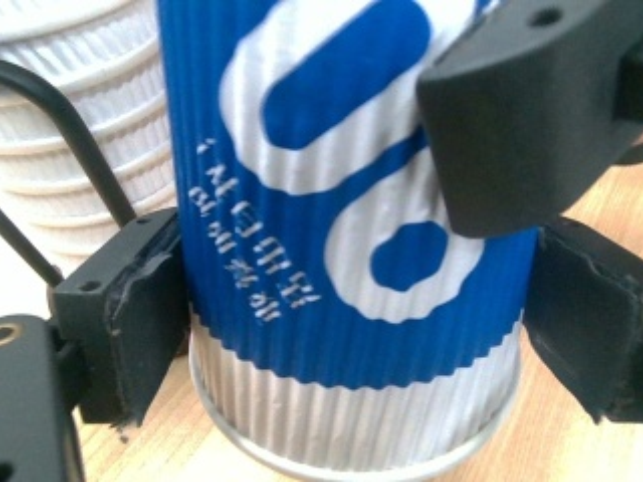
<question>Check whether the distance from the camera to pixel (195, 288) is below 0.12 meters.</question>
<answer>yes</answer>
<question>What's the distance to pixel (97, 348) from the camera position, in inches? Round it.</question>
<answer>approximately 3 inches</answer>
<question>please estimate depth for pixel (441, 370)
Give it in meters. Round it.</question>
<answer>approximately 0.07 meters</answer>
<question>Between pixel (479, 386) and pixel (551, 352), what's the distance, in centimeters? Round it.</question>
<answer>approximately 2 centimeters</answer>
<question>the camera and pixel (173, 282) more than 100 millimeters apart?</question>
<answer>no</answer>
